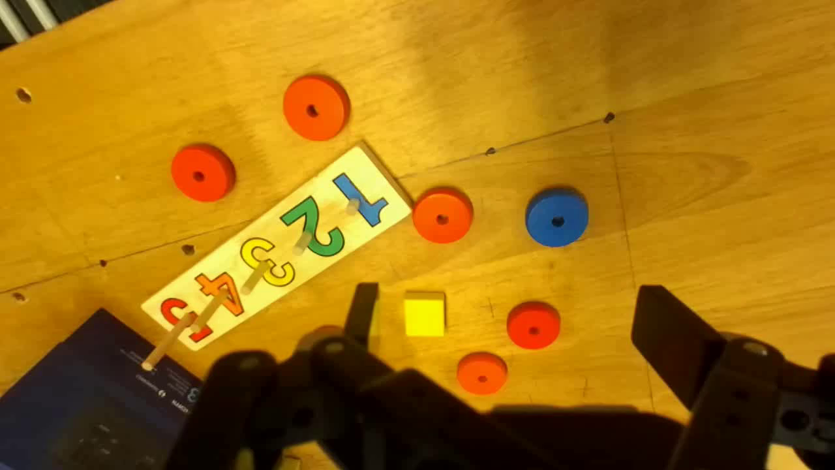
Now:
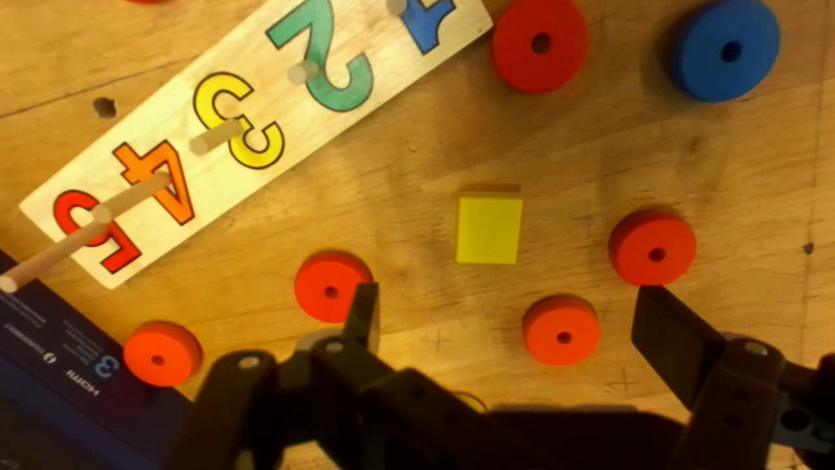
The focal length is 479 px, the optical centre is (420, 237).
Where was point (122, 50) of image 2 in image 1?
[197, 220]
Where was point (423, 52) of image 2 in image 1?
[371, 226]
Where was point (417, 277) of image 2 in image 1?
[384, 340]
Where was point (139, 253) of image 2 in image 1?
[212, 331]
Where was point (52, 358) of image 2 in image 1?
[163, 393]
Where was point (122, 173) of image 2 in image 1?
[201, 289]
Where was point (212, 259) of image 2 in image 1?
[256, 330]
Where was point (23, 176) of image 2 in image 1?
[140, 286]
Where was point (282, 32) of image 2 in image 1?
[289, 217]
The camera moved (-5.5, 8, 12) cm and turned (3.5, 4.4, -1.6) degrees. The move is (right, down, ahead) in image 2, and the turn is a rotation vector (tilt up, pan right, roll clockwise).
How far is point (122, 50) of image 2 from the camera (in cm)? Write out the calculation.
Same point in image 1: (197, 220)
Lens distortion: small
Without the rotation = (197, 220) rotated by (-3.5, -4.4, 1.6) degrees = (151, 242)
Parallax in y = 242 − 50 = 192 px
Pixels from centre = 242 − 237 = 5 px
Depth = (focal length × move down − pixels from centre × move ahead) / parallax = (479 × 8 − 5 × 12) / 192 = (3832 − 60) / 192 = 3772 / 192 = 19.6 cm
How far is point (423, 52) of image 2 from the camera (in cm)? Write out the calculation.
Same point in image 1: (371, 226)
Lens distortion: small
Without the rotation = (371, 226) rotated by (-3.5, -4.4, 1.6) degrees = (333, 253)
Parallax in y = 253 − 52 = 201 px
Pixels from centre = 253 − 237 = 16 px
Depth = (focal length × move down − pixels from centre × move ahead) / parallax = (479 × 8 − 16 × 12) / 201 = (3832 − 192) / 201 = 3640 / 201 = 18.1 cm
